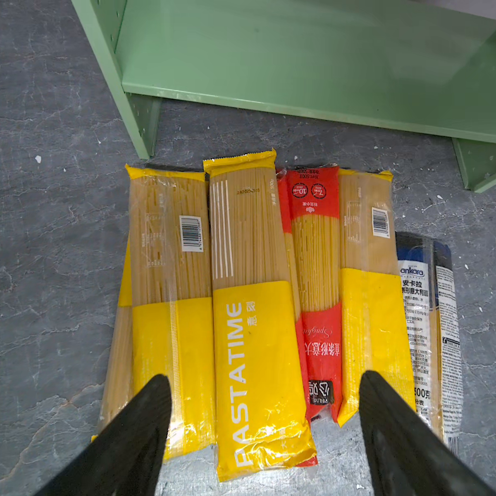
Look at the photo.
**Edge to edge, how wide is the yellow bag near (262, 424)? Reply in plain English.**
About 3.2 inches.

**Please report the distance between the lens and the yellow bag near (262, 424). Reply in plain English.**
It's roughly 9.6 inches from the lens.

